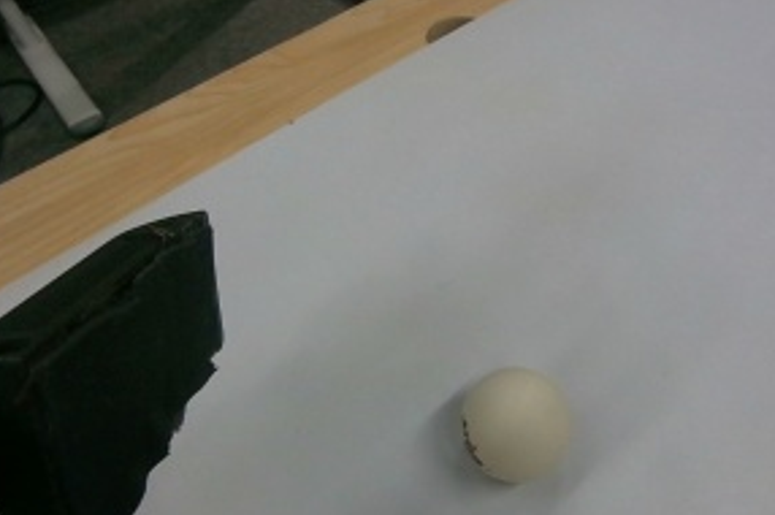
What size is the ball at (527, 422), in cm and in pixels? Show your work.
Physical size ≈ 3.9 cm
Edge pixels: (462, 436), (571, 414)
Size in the image = √((571 - 462)² + (436 - 414)²) = 111 px
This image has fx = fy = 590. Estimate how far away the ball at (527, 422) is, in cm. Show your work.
Distance from the camera = focal length · physical size / size in the image = 590 · 3.9 / 111 = 20.7 cm
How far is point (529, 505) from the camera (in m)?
0.214
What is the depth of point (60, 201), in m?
0.335
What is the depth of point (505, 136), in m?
0.334
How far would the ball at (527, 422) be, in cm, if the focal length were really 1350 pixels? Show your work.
Distance from the camera = focal length · physical size / size in the image = 1350 · 3.9 / 111 = 47.4 cm
